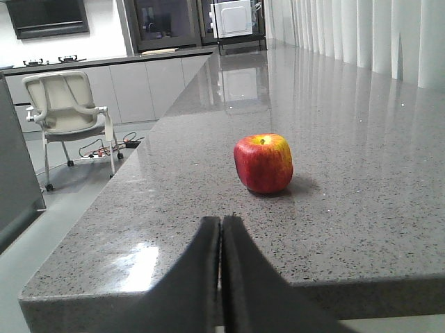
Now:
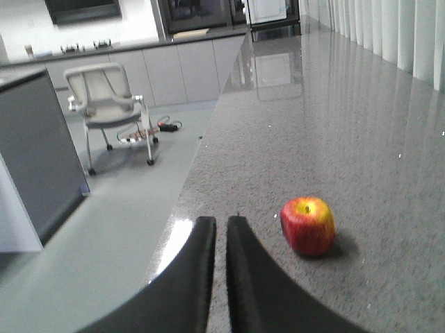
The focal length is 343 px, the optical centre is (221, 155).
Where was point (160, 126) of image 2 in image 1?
[126, 142]
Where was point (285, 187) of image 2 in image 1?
hidden
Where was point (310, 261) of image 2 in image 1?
[267, 198]
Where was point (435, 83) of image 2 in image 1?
[393, 73]
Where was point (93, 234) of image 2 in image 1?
[45, 247]
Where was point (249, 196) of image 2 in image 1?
[205, 155]
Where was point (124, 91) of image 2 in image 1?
[86, 101]
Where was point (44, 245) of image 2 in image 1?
out of view
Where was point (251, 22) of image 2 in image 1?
[218, 36]
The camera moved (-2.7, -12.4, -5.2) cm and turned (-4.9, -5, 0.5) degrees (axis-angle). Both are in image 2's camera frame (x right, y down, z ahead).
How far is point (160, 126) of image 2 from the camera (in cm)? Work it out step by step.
Match in image 1: (126, 142)
Lens distortion: small
Without the rotation = (126, 142) rotated by (4.9, 5, -0.5) degrees = (157, 114)
Disparity in y = 114 - 126 = -12 px
Pixels from centre = 114 - 155 = -41 px
Depth = (focal length × move down - pixels from centre × move ahead) / disparity = (343 × (-12.4) - (-41) × (-5.2)) / (-12) = (-4253.2 - 213.2) / (-12) = -4466.4 / (-12) = 372.2 cm
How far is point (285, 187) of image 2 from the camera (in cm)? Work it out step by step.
Match in image 1: hidden, so can't triangulate
Depth by eye ≈ 63.1 cm
